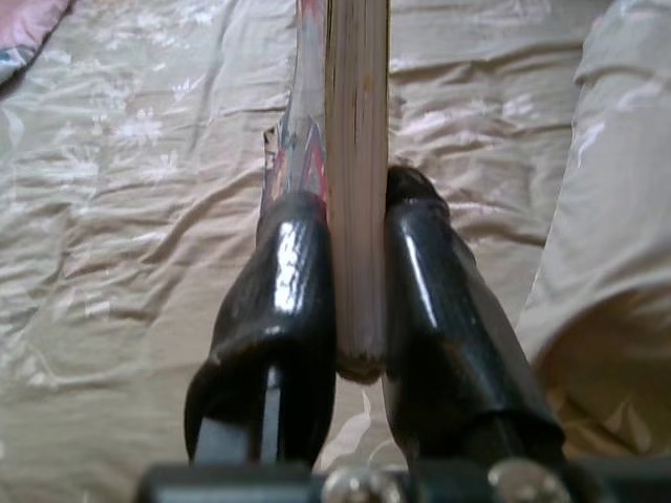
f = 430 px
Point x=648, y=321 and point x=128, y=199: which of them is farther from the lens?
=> point x=128, y=199
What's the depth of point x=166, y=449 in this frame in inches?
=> 13.9
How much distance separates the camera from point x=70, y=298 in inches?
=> 17.9
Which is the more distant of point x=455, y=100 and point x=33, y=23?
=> point x=33, y=23
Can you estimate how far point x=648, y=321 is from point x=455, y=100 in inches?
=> 16.3
